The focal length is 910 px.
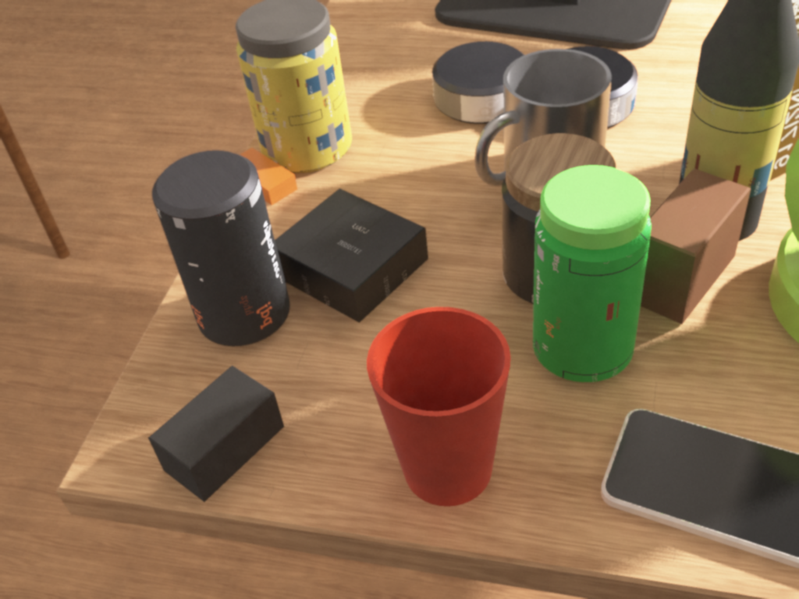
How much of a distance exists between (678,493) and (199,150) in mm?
1998

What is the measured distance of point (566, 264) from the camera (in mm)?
505

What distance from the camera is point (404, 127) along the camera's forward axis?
79.1 cm

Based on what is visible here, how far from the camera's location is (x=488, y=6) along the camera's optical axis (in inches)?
35.70

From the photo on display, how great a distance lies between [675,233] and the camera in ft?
1.881

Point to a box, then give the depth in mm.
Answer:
(351, 253), 634 mm

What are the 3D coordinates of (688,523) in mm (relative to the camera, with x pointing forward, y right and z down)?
(493, 156, 121)

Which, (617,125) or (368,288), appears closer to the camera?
(368,288)

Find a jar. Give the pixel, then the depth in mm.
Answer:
(294, 83), 691 mm

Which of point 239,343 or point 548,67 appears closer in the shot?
point 239,343

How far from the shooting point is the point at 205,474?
0.528 meters

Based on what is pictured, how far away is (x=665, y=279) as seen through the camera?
23.11 inches

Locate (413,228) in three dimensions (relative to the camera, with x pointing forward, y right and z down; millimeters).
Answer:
(647, 10, -51)

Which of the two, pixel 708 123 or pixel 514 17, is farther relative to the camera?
pixel 514 17

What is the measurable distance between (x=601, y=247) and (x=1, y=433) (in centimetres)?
153.3

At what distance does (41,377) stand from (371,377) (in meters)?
1.529

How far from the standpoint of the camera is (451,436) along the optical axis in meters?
0.461

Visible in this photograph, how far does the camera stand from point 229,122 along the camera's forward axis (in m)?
2.402

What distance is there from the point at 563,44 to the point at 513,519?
0.514 metres
